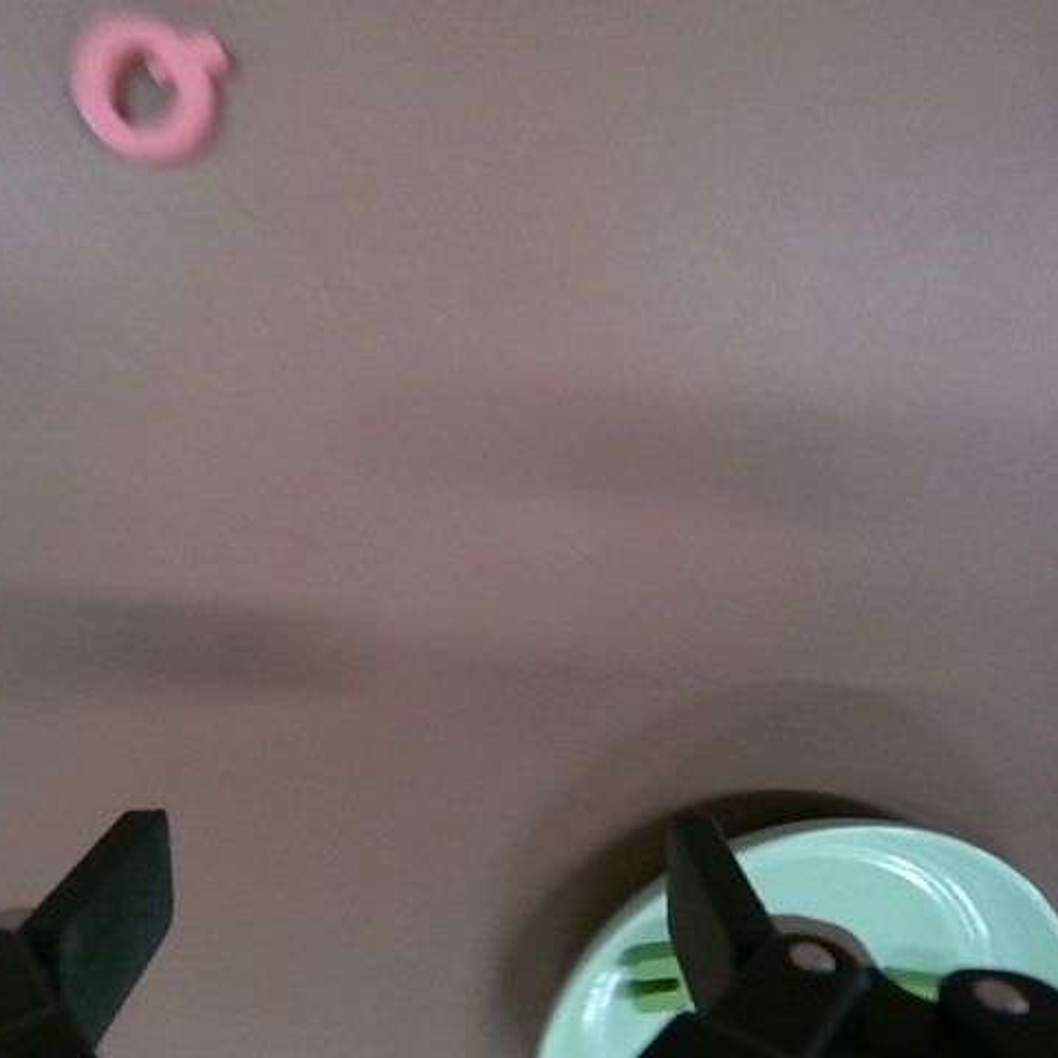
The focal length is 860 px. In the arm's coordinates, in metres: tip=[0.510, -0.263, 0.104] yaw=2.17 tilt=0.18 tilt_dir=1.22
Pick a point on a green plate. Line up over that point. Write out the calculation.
Green plate: pixel (933, 904)
Going straight down, the gripper lands at: (403, 656)
Offset right in the image ~ 0.188 m
Offset up in the image ~ -0.106 m
Image right, in the arm's axes = (cos(yaw), sin(yaw)) = (cos(2.17), sin(2.17)) = (-0.564, 0.826)
Image up, in the arm's axes = (-sin(yaw), cos(yaw)) = (-0.826, -0.564)
Move = offset right * image right + offset up * image up = 0.188 * (-0.564, 0.826) + (-0.106) * (-0.826, -0.564) = (-0.018, 0.215) m
Goal = tip + move = (0.510, -0.263) + (-0.018, 0.215) = (0.492, -0.048) m
Length of the move = sqrt((-0.018)**2 + 0.215**2) = 0.216 m
Lined up before moving (within 0.02 m)? 0.216 >= 0.02, so no
